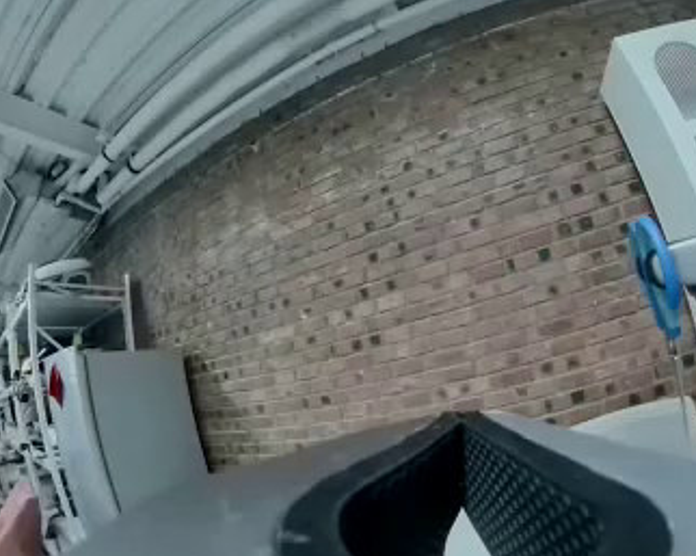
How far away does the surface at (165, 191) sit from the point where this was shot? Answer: 6.7 feet
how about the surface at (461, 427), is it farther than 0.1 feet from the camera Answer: yes
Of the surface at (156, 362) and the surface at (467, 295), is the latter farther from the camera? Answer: no
